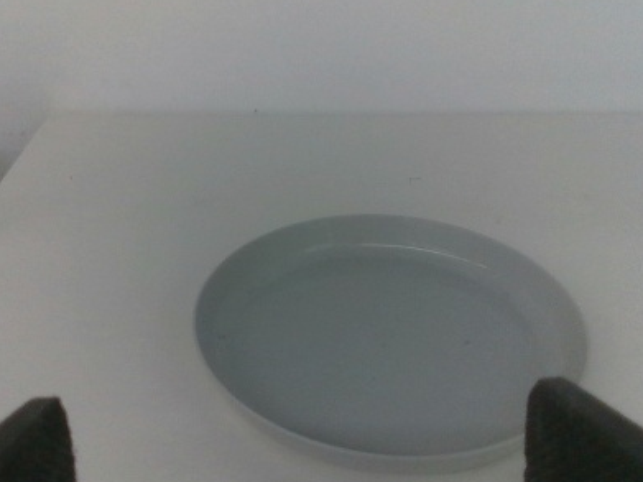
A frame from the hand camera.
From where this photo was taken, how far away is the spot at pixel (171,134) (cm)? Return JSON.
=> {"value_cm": 60.6}
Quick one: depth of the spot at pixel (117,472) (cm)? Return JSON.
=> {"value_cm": 30.1}
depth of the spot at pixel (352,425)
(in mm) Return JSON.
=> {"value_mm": 326}
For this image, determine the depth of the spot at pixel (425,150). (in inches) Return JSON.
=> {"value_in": 22.9}
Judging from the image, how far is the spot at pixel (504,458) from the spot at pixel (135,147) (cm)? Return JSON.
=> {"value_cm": 38.4}
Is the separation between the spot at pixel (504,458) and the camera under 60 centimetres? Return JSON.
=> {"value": true}
